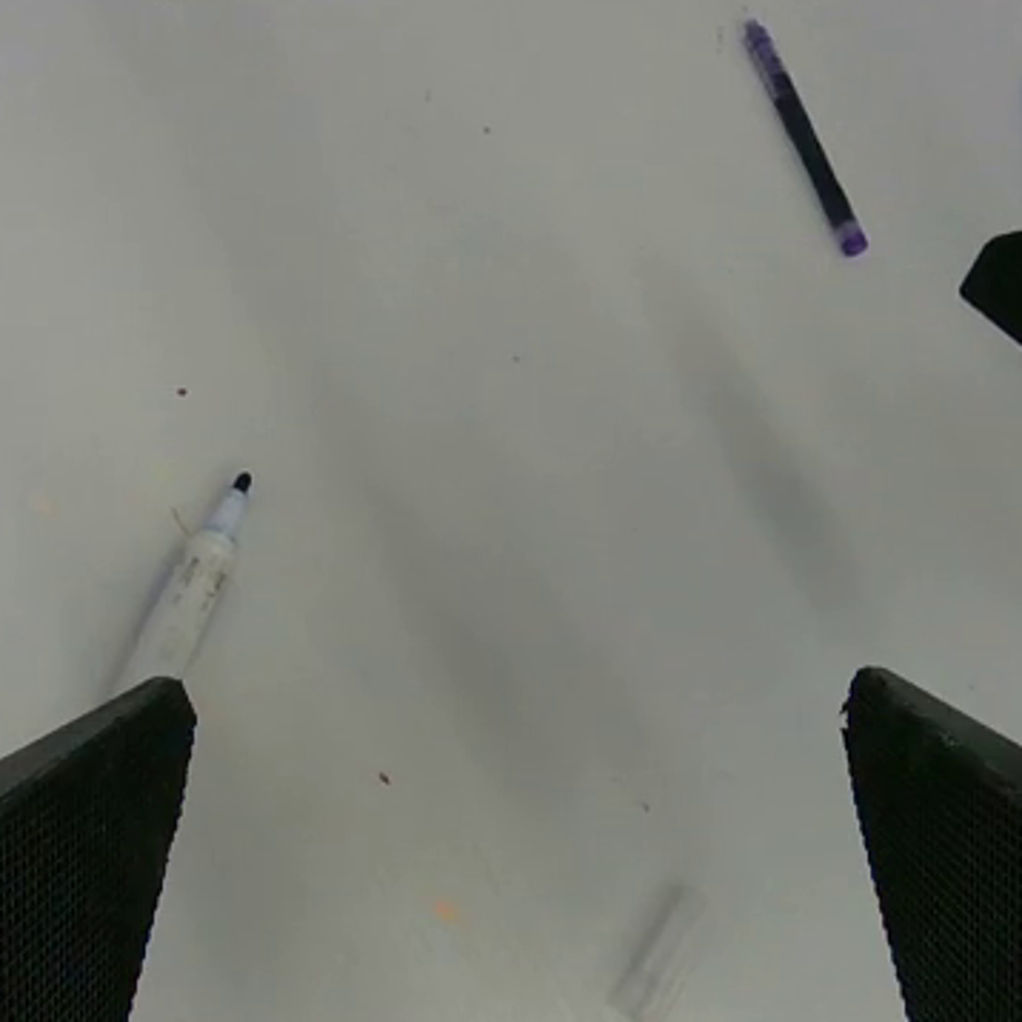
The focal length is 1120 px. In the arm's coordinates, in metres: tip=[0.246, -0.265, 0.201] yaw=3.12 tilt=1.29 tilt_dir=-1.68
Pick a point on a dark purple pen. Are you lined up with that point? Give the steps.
Dark purple pen: pixel (780, 89)
Where the gripper would land if it went straight down: (328, 871)
Gap right in the picture ≈ 0.164 m
Gap up in the picture ≈ 0.320 m
Picture right, in the arm's axes = (cos(yaw), sin(yaw)) = (cos(3.12), sin(3.12)) = (-1.000, 0.022)
Picture up, in the arm's axes = (-sin(yaw), cos(yaw)) = (-0.022, -1.000)
Move = gap right × picture right + gap up × picture up = 0.164 × (-1.000, 0.022) + 0.320 × (-0.022, -1.000) = (-0.171, -0.316) m
Goal = tip + move = (0.246, -0.265) + (-0.171, -0.316) = (0.075, -0.581) m
Length of the move = √((-0.171)² + (-0.316)²) = 0.359 m
Lined up (within 0.02 m)? 0.359 ≥ 0.02, so no
